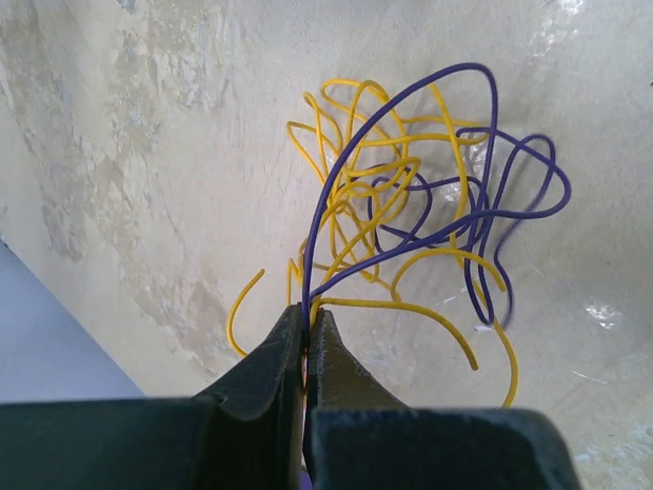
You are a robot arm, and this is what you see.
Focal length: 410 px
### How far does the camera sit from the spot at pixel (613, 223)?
About 14.6 centimetres

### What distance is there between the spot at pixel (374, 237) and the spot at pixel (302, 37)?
About 10.1 centimetres

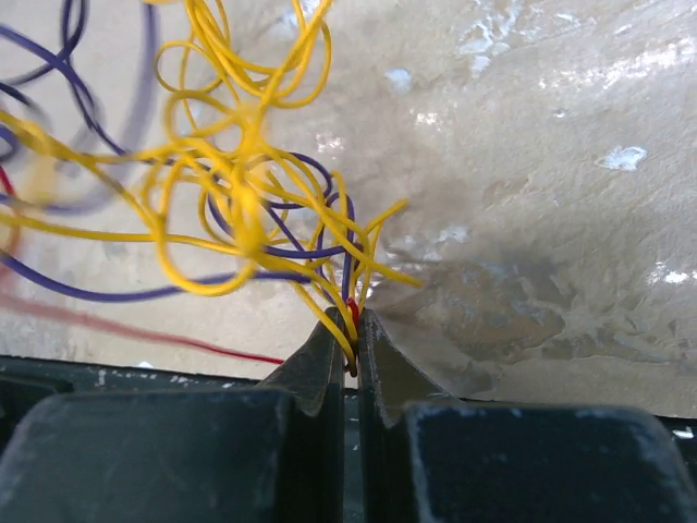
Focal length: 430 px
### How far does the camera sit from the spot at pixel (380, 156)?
About 14.6 centimetres

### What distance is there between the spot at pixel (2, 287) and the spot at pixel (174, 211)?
About 21.4 centimetres

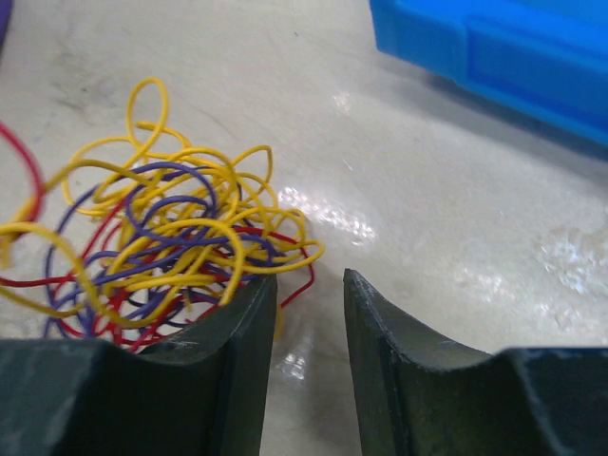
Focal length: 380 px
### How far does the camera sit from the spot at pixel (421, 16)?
About 13.6 centimetres

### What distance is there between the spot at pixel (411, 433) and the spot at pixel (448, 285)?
About 10.9 centimetres

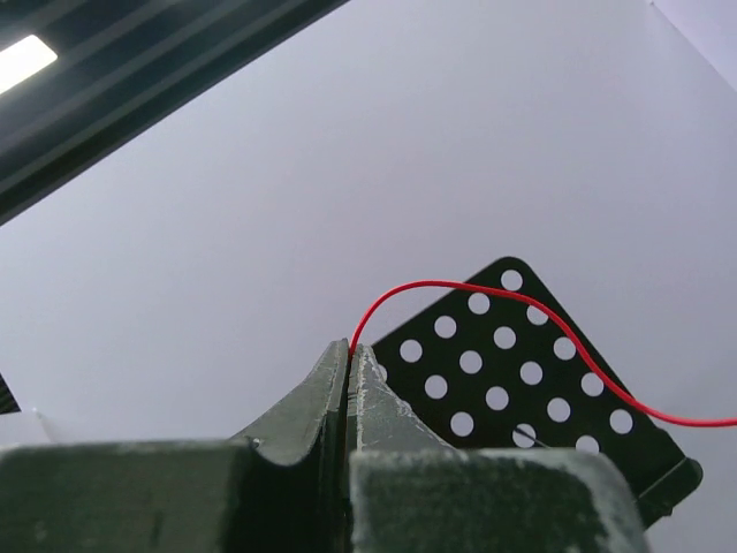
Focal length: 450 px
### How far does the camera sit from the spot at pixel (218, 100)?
About 71.9 centimetres

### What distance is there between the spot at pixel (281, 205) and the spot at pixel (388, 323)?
About 24.3 centimetres

